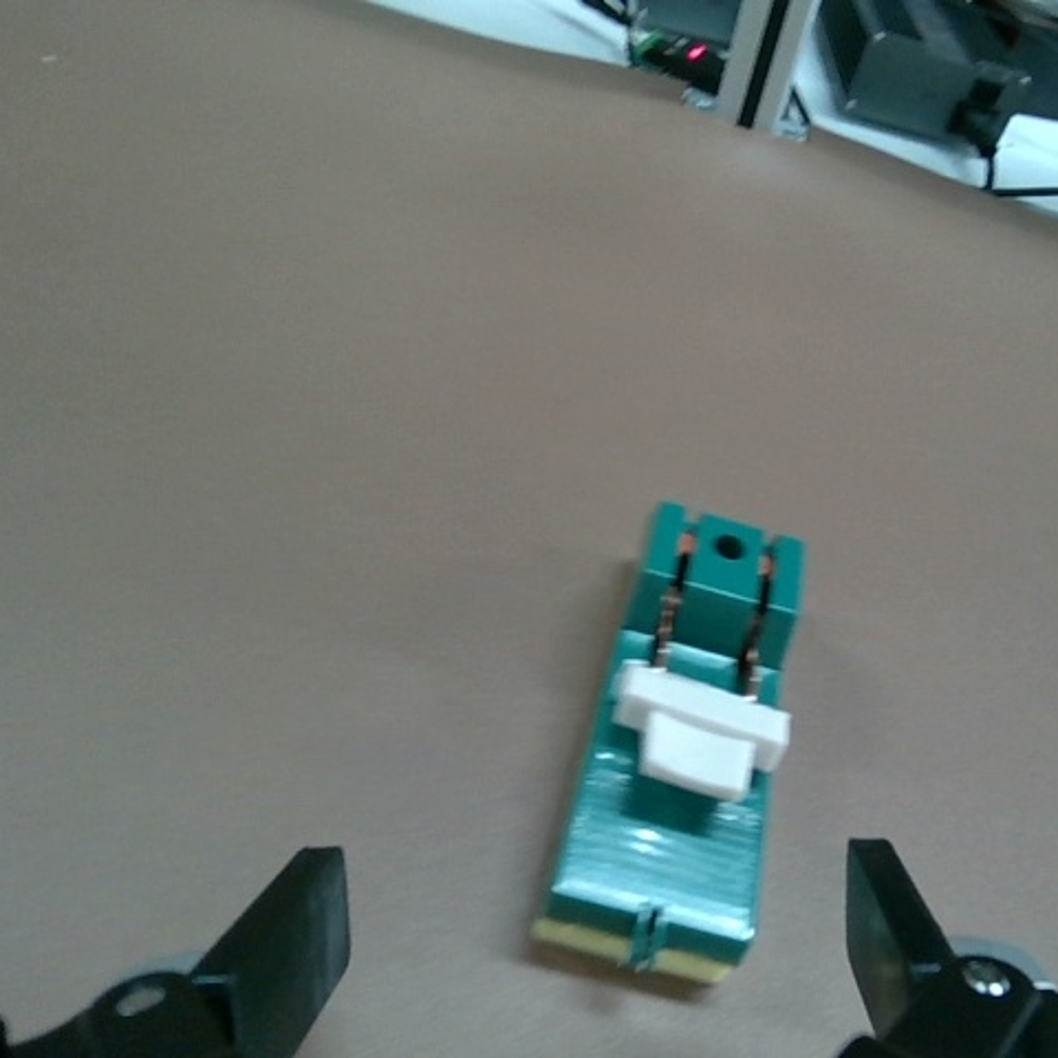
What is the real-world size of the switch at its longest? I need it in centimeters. Around 11cm, longest side.
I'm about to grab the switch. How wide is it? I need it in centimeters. Around 4cm across.
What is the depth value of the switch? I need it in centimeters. That's 18cm.
